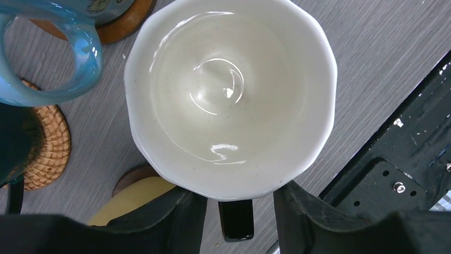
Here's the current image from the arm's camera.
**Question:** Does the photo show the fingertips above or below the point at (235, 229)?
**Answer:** Above.

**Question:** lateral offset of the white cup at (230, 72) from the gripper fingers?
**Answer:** 0.4 cm to the left.

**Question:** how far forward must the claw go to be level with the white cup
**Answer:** ~2.5 cm.

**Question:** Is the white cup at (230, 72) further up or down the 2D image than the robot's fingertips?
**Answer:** Up.

